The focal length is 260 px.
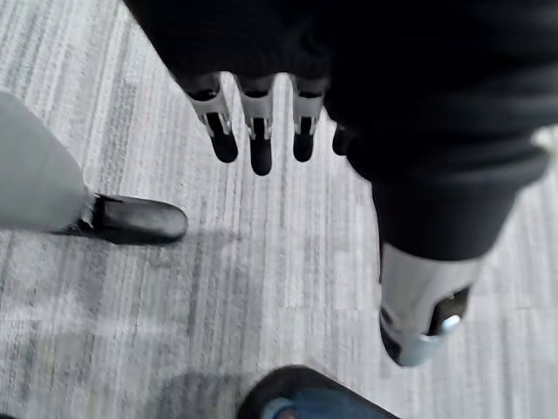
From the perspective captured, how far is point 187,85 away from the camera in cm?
10.1

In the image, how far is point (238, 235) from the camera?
43.8 centimetres

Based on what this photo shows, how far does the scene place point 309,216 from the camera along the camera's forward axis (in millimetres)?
490

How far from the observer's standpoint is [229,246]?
43.0 centimetres

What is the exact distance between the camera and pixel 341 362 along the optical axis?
45.8 cm

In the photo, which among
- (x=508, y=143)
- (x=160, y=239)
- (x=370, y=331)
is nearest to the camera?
(x=508, y=143)

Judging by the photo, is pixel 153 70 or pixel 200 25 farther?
pixel 153 70

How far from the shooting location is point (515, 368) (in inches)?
24.66

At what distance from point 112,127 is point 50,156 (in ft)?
0.869

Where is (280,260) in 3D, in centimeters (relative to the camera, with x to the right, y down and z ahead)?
(-1.3, 7.4, 45.4)

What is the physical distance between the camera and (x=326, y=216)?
504mm

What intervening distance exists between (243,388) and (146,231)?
271 mm

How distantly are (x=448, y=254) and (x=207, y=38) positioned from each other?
0.251ft

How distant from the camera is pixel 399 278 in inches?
2.89

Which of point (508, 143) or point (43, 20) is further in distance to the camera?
point (43, 20)

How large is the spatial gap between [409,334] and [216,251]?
1.223ft

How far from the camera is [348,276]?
0.495 m

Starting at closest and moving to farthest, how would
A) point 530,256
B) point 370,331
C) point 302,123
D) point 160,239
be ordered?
point 302,123, point 160,239, point 370,331, point 530,256

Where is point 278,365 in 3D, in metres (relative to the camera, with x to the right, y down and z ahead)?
(-0.015, 0.234, 0.422)

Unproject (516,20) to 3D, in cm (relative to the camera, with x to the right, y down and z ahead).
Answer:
(3.4, -2.9, 3.8)

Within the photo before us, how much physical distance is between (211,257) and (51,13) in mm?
451

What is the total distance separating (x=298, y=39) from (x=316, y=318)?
1.499 ft

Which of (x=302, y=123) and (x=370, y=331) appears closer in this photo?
(x=302, y=123)
